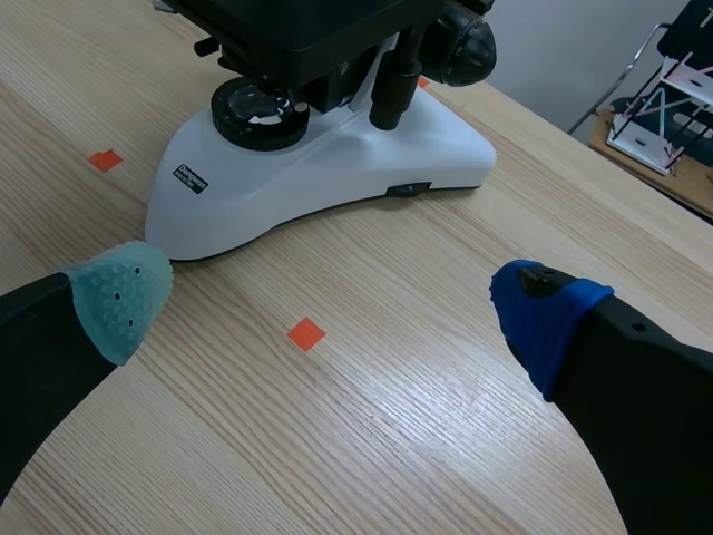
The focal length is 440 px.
**The spot at column 284, row 204 or the spot at column 322, row 51, which one's closer?**
The spot at column 322, row 51.

**Estimate the distance between the camera and the spot at column 664, row 418. [inches]**
Around 2.7 inches.

**What is the distance between the camera and the spot at column 216, row 161? [inches]**
Around 11.3 inches.

**Range to the spot at column 341, row 285? [inches]**
Around 13.0 inches.

**how far the spot at column 216, row 161 from the spot at column 592, row 38
[inches]**
Around 52.3 inches.

